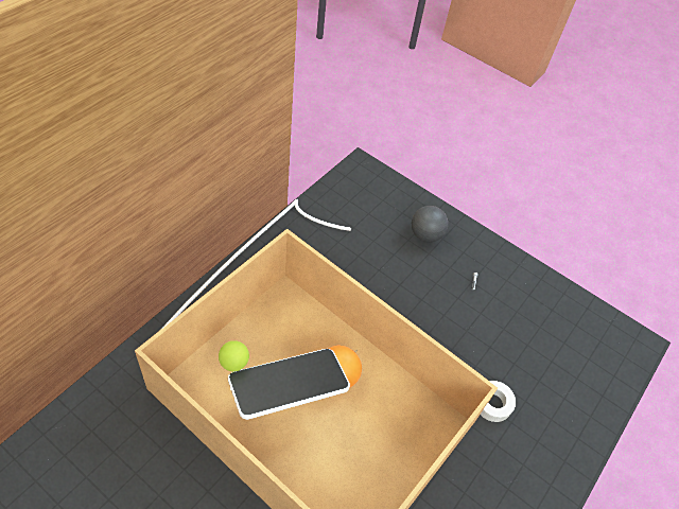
Is the phone at <286, 383> more in the foreground than pixel <298, 214>? Return a boolean.

true

Guess how far the ball at <233, 355> is from the lens. (in centimeters) Tell me briefly.

Estimated at 88.2 centimeters.

I want to know how far pixel <201, 337> is from the camera. (in centimeters) Tell me briefly.

Maybe 99.4 centimeters.

Work out how far pixel <295, 209> is from the camera's viewpoint. (in centimeters) Tell me briefly.

I'd estimate 120.6 centimeters.

